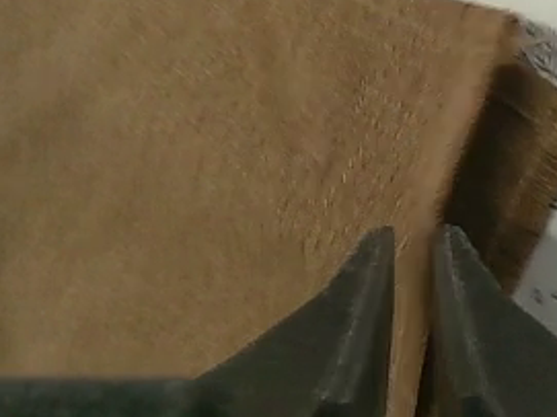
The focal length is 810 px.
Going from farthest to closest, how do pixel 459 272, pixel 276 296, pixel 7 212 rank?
pixel 7 212
pixel 276 296
pixel 459 272

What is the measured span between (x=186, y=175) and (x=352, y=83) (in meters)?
0.08

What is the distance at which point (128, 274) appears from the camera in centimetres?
28.3

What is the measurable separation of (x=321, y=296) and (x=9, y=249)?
0.903 ft

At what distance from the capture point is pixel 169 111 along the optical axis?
26.9 centimetres

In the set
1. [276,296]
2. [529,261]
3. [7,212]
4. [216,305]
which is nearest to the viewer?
[529,261]

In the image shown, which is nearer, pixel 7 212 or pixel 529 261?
pixel 529 261

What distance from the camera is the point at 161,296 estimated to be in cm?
26.5

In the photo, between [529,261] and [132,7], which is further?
[132,7]

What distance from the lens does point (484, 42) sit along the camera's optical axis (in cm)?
16.5

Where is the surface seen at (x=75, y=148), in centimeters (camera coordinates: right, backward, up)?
(-7.5, -32.1, 2.3)

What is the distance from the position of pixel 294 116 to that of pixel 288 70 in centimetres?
1.3

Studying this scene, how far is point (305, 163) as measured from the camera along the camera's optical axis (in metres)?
0.21

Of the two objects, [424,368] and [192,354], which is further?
[192,354]

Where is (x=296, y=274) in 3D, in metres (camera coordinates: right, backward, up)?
(0.005, -0.212, -0.017)

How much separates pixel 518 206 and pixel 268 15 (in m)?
0.10

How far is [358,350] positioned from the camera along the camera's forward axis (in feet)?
0.30

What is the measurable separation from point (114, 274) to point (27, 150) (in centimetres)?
9.1

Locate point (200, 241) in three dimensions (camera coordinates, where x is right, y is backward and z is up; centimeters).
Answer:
(-2.2, -24.9, -0.9)

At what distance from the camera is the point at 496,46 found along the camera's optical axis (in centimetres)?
16.2

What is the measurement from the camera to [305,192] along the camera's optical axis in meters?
0.21

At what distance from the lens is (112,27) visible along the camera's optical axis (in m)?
0.31

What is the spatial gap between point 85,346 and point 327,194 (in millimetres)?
138
